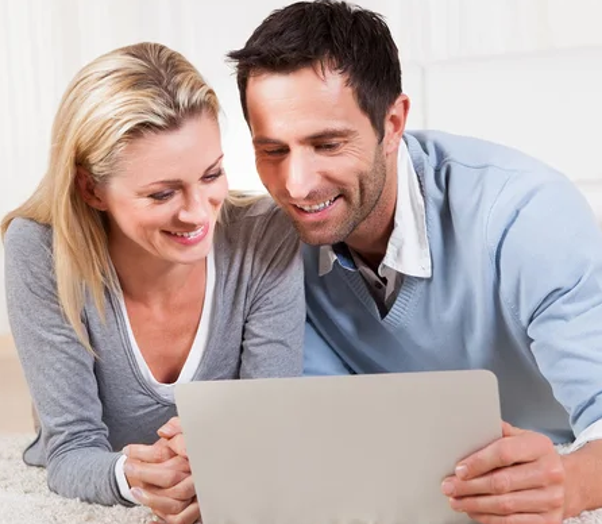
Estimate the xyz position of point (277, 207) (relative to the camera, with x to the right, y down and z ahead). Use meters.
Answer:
(-0.04, -0.09, 1.71)

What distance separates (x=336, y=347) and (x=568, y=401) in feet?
1.75

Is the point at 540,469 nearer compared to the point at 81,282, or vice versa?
the point at 540,469

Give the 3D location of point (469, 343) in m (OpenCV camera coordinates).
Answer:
(0.27, 0.13, 1.63)

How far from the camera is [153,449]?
1311 millimetres

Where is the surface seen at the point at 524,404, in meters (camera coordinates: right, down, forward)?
(0.39, 0.25, 1.76)

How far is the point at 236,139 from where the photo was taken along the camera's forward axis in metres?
2.95

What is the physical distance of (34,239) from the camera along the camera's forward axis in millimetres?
1596

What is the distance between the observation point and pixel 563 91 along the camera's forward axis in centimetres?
325

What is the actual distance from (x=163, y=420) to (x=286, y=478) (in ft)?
2.11

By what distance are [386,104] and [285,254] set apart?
0.96 ft

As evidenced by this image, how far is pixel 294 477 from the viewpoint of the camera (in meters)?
1.11

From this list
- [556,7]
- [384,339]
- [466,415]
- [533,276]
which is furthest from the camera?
[556,7]

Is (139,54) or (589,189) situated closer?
(139,54)

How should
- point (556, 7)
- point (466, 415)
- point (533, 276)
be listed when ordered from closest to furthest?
point (466, 415), point (533, 276), point (556, 7)

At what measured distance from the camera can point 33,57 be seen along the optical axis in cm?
445

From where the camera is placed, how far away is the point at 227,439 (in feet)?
3.64

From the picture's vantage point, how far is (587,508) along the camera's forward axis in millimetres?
1139

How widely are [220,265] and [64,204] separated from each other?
28cm

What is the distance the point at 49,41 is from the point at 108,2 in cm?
31

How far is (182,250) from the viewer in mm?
1536

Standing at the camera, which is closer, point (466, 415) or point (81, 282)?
point (466, 415)

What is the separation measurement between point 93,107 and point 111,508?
0.57 metres
